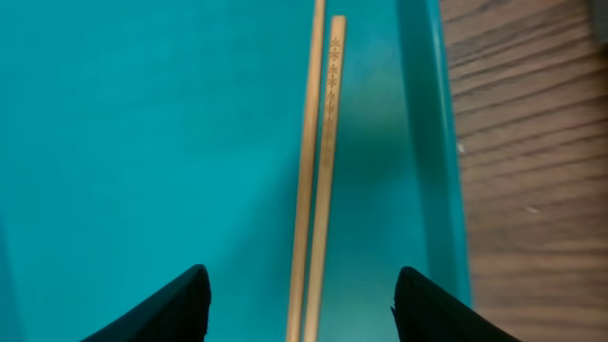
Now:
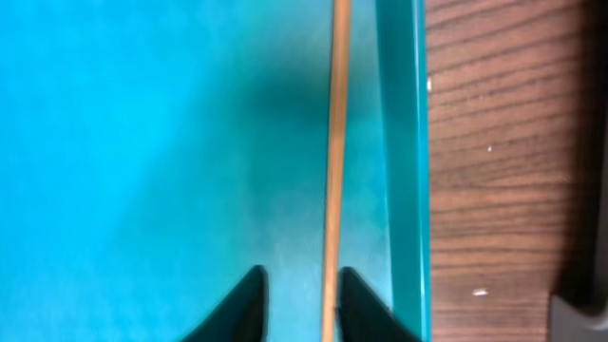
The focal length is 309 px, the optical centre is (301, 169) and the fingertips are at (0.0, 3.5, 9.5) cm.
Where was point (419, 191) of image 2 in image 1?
[456, 253]
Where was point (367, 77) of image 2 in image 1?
[399, 143]
